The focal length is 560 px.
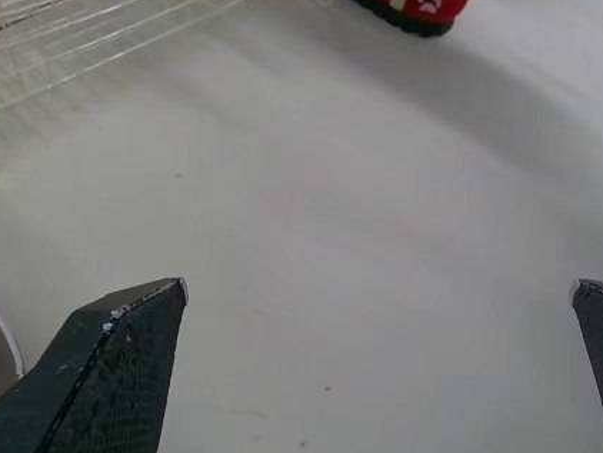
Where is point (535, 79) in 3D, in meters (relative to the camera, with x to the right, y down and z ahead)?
(0.162, -0.102, 0.388)

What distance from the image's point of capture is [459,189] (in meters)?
0.31

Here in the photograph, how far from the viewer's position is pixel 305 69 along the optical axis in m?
0.35

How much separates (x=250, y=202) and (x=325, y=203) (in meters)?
0.04

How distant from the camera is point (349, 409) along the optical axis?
0.23m

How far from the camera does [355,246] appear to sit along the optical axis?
27.6cm

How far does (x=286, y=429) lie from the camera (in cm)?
21.7

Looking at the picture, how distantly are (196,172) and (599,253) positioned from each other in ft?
0.73

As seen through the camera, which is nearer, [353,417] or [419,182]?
[353,417]

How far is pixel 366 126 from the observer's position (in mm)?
329

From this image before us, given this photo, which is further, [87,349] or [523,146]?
[523,146]

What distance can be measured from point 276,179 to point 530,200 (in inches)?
5.75

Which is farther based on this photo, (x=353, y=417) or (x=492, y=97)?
(x=492, y=97)

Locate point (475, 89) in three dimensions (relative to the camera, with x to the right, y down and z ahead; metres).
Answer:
(0.114, -0.089, 0.369)

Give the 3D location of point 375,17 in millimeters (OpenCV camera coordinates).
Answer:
(51, -143, 393)

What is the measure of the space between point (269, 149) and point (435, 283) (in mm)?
112

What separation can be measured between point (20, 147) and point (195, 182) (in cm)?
8.4

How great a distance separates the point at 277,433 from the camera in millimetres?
216

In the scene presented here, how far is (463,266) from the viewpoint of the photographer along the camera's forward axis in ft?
0.92

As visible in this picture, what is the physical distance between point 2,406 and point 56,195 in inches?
8.84

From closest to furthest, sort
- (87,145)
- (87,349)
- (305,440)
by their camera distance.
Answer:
(87,349), (305,440), (87,145)

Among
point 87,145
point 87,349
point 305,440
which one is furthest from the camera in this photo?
point 87,145

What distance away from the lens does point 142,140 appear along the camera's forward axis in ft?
0.97
